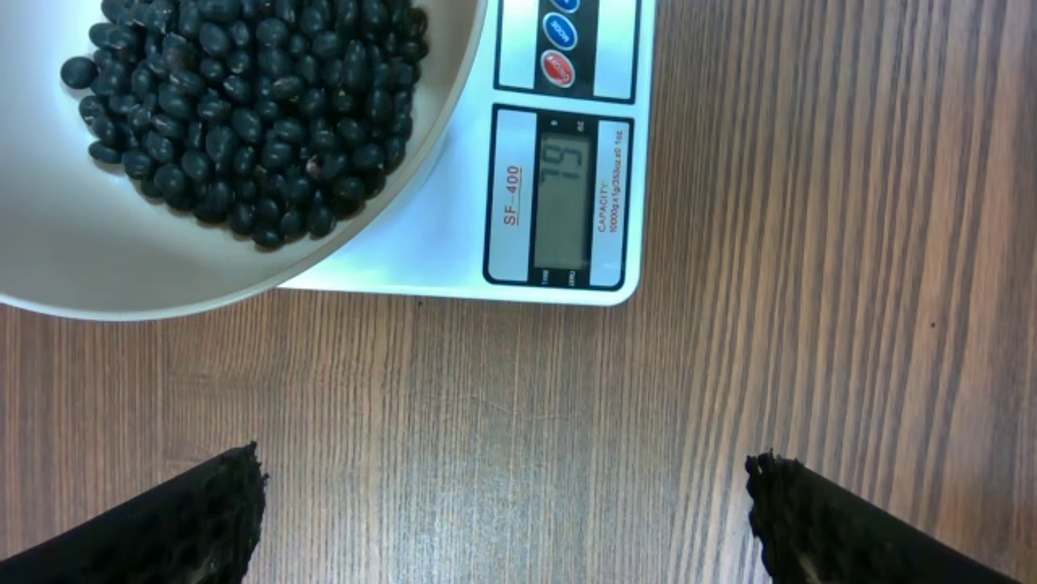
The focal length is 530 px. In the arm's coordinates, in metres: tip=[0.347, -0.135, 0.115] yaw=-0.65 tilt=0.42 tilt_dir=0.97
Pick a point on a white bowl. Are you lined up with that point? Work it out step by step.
White bowl: at (106, 258)
Spot straight below the gripper: (523, 364)
Gap right in the image ~ -0.119 m
Gap up in the image ~ 0.040 m
Image right, in the arm's axes = (cos(yaw), sin(yaw)) = (cos(-0.65), sin(-0.65)) = (0.796, -0.605)
Image up, in the arm's axes = (-sin(yaw), cos(yaw)) = (0.605, 0.796)
Move = gap right * image right + gap up * image up = -0.119 * (0.796, -0.605) + 0.040 * (0.605, 0.796) = (-0.071, 0.104) m
Target = tip + move = (0.347, -0.135) + (-0.071, 0.104) = (0.276, -0.031) m
Length of the move = sqrt((-0.071)**2 + 0.104**2) = 0.126 m
Lined up (within 0.02 m)? 0.126 >= 0.02, so no
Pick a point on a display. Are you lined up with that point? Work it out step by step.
Display: at (559, 253)
Spot straight below the gripper: (523, 364)
Gap right in the image ~ 0.013 m
Gap up in the image ~ 0.046 m
Image right, in the arm's axes = (cos(yaw), sin(yaw)) = (cos(-0.65), sin(-0.65)) = (0.796, -0.605)
Image up, in the arm's axes = (-sin(yaw), cos(yaw)) = (0.605, 0.796)
Move = gap right * image right + gap up * image up = 0.013 * (0.796, -0.605) + 0.046 * (0.605, 0.796) = (0.038, 0.029) m
Target = tip + move = (0.347, -0.135) + (0.038, 0.029) = (0.385, -0.106) m
Length of the move = sqrt(0.038**2 + 0.029**2) = 0.048 m
Lined up (within 0.02 m)? 0.048 >= 0.02, so no
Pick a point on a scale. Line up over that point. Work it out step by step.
Scale: at (516, 229)
Spot straight below the gripper: (523, 364)
Gap right in the image ~ -0.004 m
Gap up in the image ~ 0.055 m
Image right, in the arm's axes = (cos(yaw), sin(yaw)) = (cos(-0.65), sin(-0.65)) = (0.796, -0.605)
Image up, in the arm's axes = (-sin(yaw), cos(yaw)) = (0.605, 0.796)
Move = gap right * image right + gap up * image up = -0.004 * (0.796, -0.605) + 0.055 * (0.605, 0.796) = (0.030, 0.046) m
Target = tip + move = (0.347, -0.135) + (0.030, 0.046) = (0.377, -0.089) m
Length of the move = sqrt(0.030**2 + 0.046**2) = 0.055 m
Lined up before the move (within 0.02 m)? 0.055 >= 0.02, so no
